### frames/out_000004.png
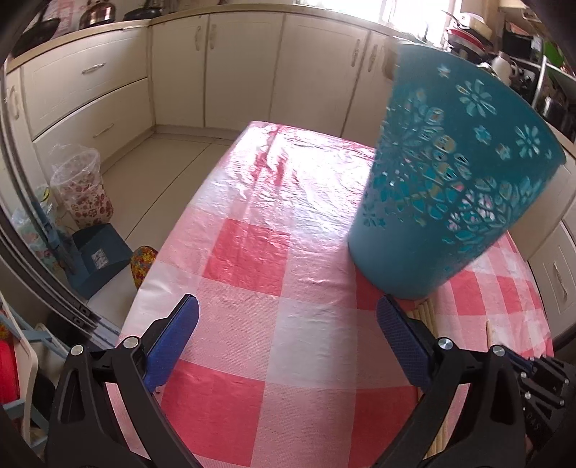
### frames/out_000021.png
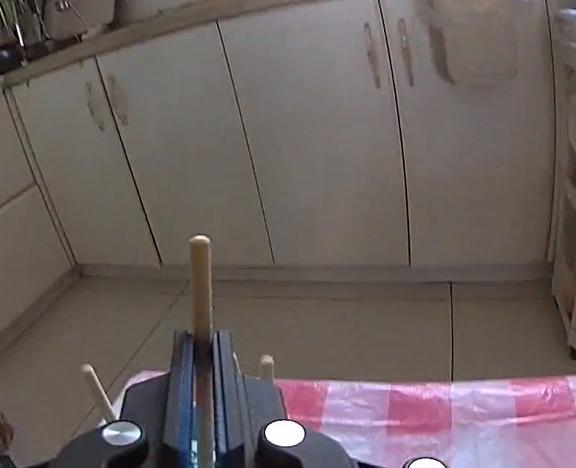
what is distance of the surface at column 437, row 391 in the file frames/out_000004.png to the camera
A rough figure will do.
Looks like 0.04 metres.
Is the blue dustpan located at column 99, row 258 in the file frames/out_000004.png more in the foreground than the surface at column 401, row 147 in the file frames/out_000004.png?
No.
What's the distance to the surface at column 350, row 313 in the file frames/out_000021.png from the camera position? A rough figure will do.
The surface at column 350, row 313 in the file frames/out_000021.png sits about 1.15 metres away.
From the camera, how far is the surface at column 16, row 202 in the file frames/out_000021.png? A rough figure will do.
The camera is 1.22 metres from the surface at column 16, row 202 in the file frames/out_000021.png.
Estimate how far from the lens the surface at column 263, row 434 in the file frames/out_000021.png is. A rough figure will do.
It's roughly 0.08 metres from the lens.
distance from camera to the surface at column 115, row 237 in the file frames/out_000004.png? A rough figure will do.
0.61 metres, roughly.
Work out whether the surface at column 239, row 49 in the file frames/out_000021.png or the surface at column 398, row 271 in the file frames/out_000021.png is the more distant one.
The surface at column 398, row 271 in the file frames/out_000021.png is more distant.
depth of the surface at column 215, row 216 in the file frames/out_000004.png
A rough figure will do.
Estimated at 0.18 metres.
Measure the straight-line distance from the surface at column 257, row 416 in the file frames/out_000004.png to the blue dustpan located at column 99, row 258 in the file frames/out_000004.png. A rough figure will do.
My estimate is 0.76 metres.
